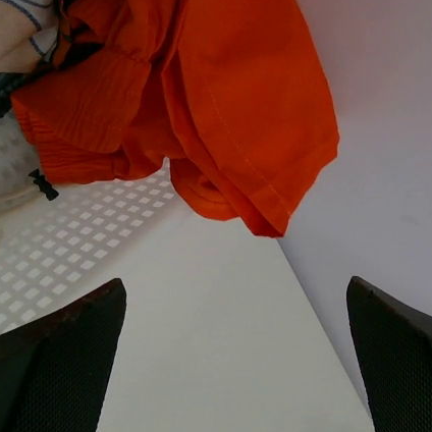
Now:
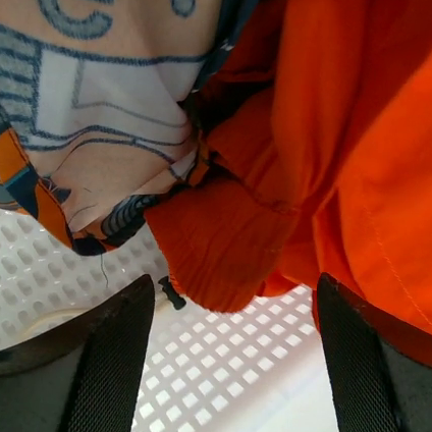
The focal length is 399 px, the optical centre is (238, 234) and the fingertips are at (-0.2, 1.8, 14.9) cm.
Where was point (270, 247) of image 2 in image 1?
[130, 89]
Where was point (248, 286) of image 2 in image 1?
[116, 124]
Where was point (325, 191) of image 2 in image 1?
[168, 48]
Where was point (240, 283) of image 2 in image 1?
[109, 122]
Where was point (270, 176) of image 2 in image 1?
[125, 30]
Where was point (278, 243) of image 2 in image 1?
[136, 87]
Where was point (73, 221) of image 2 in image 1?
out of view
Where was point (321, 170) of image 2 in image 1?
[163, 31]
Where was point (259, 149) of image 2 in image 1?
[115, 14]
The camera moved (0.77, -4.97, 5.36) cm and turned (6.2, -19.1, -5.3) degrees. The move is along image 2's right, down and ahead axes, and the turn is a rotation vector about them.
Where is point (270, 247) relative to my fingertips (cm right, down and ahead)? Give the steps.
Match in image 1: (130, 89)
Lens distortion: small
Without the rotation = (130, 89) rotated by (-6.2, 19.1, 5.3) degrees = (278, 137)
Parallax in y = 137 - 247 = -110 px
Pixels from centre = 137 - 234 = -97 px
Depth = (focal length * move down - pixels from centre * move ahead) / parallax = (399 * (-4.97) - (-97) * 5.36) / (-110) = (-1983.03 - (-519.92)) / (-110) = -1463.11 / (-110) = 13.3 cm
Right of the camera = (x - centre x) * depth / focal length = (270 - 238) * 13.3 / 399 = 1.1 cm
Down from the camera = (y - centre y) * depth / focal length = (247 - 234) * 13.3 / 399 = 0.4 cm
Offset = (right, down, depth) - fingertips = (1.1, 0.4, 13.3) - (-0.2, 1.8, 14.9) = (1.3, -1.4, -1.6) cm
Is that point where the fingertips would close? no
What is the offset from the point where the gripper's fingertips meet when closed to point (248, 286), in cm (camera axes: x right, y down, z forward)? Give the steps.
Match in image 1: (116, 124)
Lens distortion: small
Without the rotation = (116, 124) rotated by (-6.2, 19.1, 5.3) degrees = (262, 169)
Parallax in y = 169 - 286 = -117 px
Pixels from centre = 169 - 234 = -65 px
Depth = (focal length * move down - pixels from centre * move ahead) / parallax = (399 * (-4.97) - (-65) * 5.36) / (-117) = (-1983.03 - (-348.4)) / (-117) = -1634.63 / (-117) = 14.0 cm
Right of the camera = (x - centre x) * depth / focal length = (248 - 238) * 14.0 / 399 = 0.4 cm
Down from the camera = (y - centre y) * depth / focal length = (286 - 234) * 14.0 / 399 = 1.8 cm
Offset = (right, down, depth) - fingertips = (0.4, 1.8, 14.0) - (-0.2, 1.8, 14.9) = (0.6, 0.0, -0.9) cm
Is that point where the fingertips would close? yes
